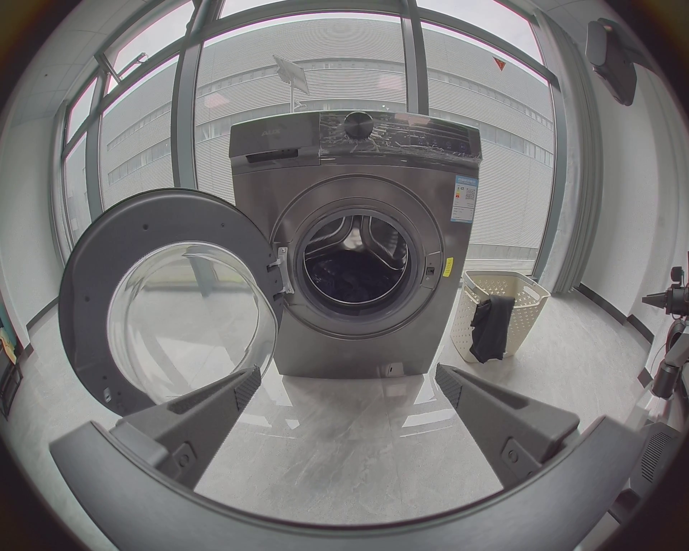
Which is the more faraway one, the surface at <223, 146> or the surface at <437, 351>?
The surface at <223, 146>.

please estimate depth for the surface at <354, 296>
62.2 cm.

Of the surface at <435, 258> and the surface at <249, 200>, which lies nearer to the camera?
The surface at <249, 200>.

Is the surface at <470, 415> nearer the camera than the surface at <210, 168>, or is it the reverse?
The surface at <470, 415>.

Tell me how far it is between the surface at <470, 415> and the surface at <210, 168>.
152.9 cm.

